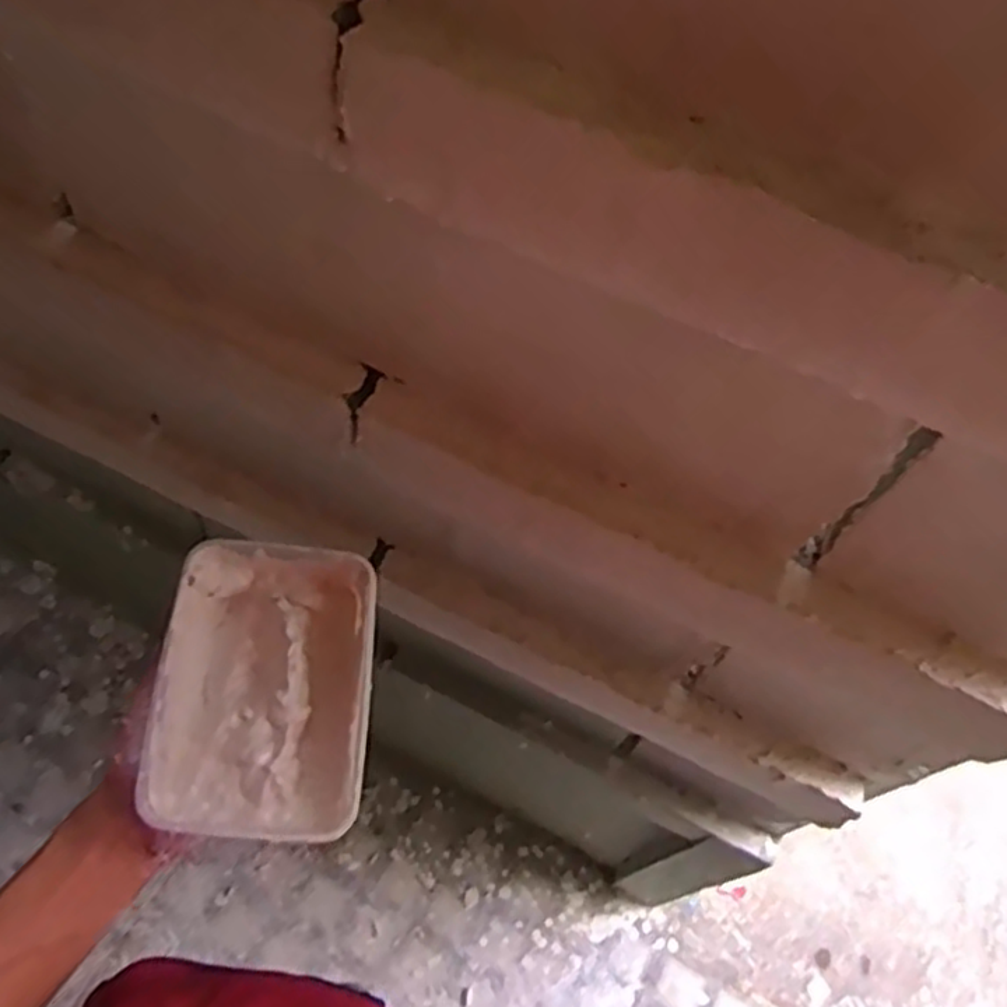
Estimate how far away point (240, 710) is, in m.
0.462
